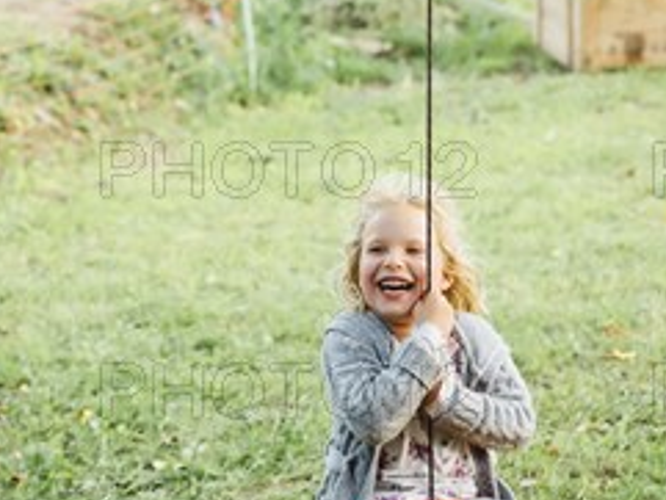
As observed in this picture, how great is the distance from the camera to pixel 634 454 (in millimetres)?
4009

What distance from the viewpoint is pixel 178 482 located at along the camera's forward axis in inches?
159

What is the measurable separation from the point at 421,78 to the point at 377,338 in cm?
620

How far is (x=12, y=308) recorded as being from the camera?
5395 millimetres

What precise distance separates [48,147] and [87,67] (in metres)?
0.78

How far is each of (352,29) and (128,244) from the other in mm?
4113

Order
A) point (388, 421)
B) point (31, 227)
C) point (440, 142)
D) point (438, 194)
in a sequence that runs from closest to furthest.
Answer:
point (388, 421), point (438, 194), point (31, 227), point (440, 142)

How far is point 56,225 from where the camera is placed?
635cm

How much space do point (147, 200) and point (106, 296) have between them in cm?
132

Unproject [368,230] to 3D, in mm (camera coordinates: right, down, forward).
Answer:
(72, -39, 2968)

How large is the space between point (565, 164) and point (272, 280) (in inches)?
78.3

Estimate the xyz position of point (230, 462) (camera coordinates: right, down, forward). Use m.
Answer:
(-0.28, 0.59, 4.13)

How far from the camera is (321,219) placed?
250 inches

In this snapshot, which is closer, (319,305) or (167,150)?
(319,305)

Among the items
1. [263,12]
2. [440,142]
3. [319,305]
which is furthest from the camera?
[263,12]

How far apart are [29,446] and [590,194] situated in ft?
10.1

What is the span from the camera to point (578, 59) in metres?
8.77

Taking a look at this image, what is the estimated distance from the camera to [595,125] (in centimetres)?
760

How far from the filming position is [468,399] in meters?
2.84

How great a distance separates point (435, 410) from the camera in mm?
2803

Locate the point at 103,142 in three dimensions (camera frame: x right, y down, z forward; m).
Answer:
(-1.17, -0.55, 7.61)

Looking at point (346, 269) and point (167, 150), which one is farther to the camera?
point (167, 150)

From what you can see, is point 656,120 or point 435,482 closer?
point 435,482
